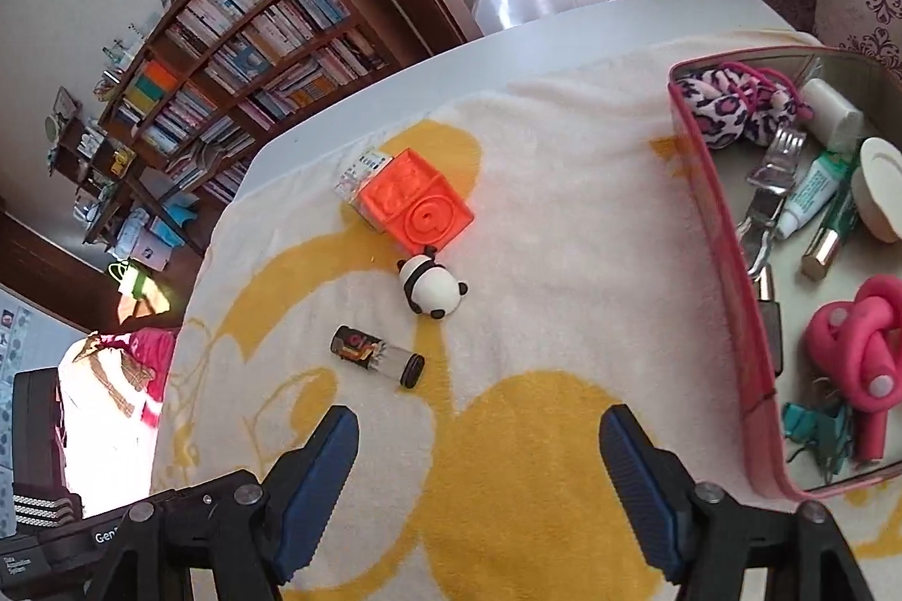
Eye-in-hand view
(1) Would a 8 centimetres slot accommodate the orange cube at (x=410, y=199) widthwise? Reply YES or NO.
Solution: YES
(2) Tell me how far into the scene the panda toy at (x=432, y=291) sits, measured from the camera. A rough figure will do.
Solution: ~25 centimetres
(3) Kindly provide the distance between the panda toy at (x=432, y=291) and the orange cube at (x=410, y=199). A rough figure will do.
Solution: ~6 centimetres
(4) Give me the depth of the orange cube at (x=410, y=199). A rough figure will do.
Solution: ~25 centimetres
